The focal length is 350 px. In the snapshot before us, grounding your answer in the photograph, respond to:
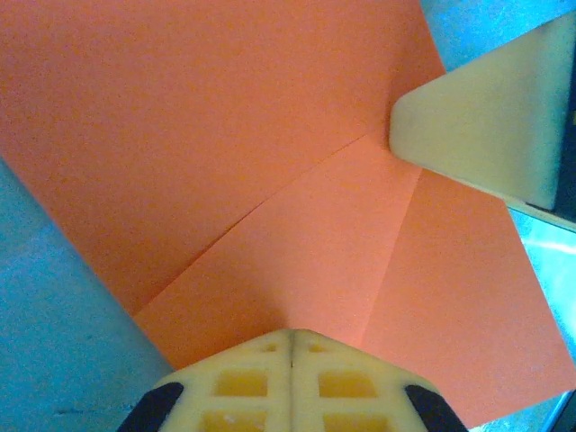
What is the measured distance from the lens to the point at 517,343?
10.6cm

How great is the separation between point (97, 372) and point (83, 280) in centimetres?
1.9

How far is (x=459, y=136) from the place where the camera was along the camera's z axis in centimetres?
7.8

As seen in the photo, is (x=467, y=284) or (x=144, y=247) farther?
(x=467, y=284)

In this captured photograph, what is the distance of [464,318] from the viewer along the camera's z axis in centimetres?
10.6

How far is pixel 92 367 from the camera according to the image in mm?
67

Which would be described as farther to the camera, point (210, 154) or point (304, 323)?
point (304, 323)

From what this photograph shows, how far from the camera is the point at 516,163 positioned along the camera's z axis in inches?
2.69

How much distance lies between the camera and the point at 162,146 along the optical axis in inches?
2.61

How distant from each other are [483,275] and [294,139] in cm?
7.1

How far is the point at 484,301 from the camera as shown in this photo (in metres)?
0.106

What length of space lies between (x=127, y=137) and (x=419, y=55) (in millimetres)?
85

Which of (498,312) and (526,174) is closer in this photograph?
(526,174)

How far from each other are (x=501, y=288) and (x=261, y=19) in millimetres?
100

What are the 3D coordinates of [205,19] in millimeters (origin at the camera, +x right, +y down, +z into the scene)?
(-16, -38, 67)

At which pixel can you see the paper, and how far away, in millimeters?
[226,134], 73 millimeters

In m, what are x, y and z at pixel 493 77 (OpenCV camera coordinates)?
(0.042, -0.028, 0.071)

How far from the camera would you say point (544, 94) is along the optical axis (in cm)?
6.4
